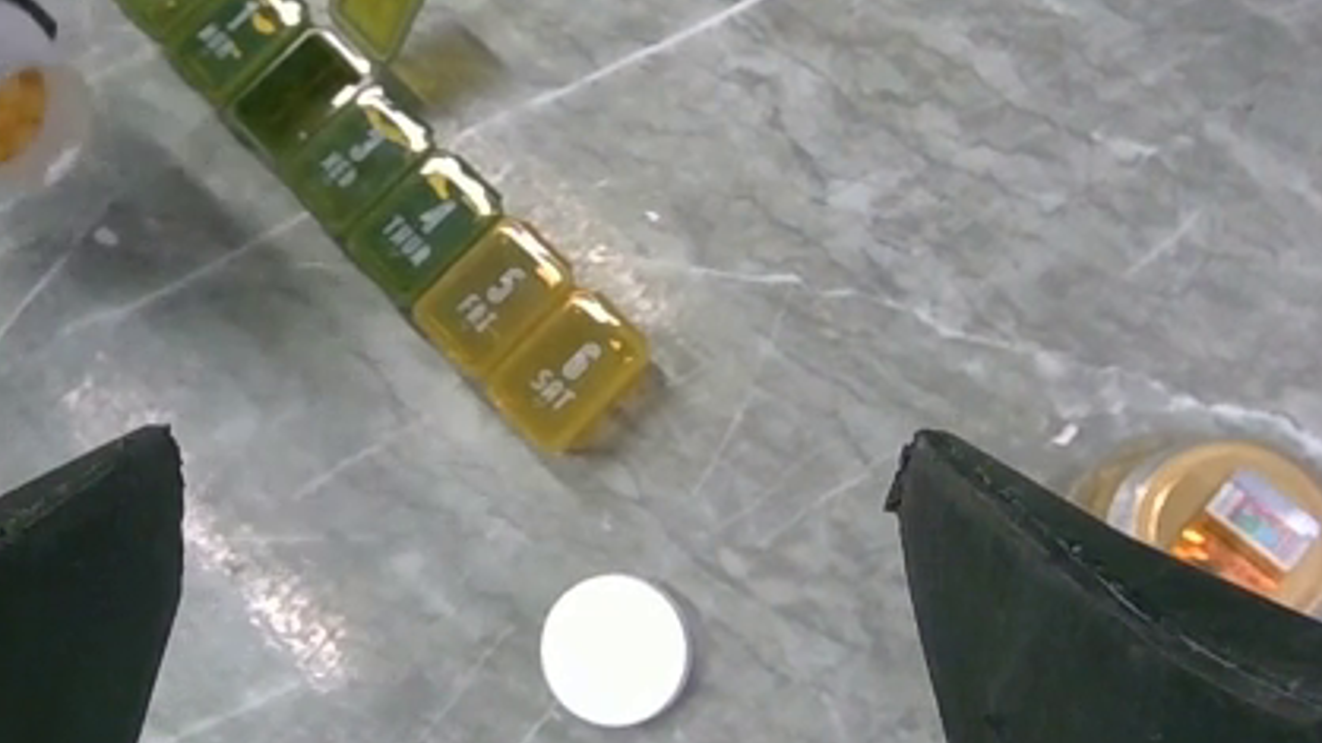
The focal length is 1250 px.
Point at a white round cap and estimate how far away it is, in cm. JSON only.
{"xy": [615, 637], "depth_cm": 32.8}
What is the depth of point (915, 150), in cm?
35.8
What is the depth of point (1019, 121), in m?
0.356
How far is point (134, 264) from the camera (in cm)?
38.6
